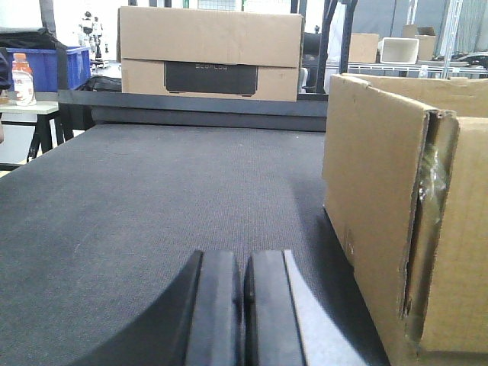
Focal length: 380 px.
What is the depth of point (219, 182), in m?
0.63
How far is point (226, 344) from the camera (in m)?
0.07
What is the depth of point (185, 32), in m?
0.97
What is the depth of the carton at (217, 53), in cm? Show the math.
Actual span ~ 47.4 cm
Edge pixels: (120, 49), (301, 58)
Span in pixels = sqrt((301 - 120)**2 + (58 - 49)**2) = 181 px
Depth = focal length * actual span / span in pixels = 380 * 47.4 / 181 = 99.5 cm
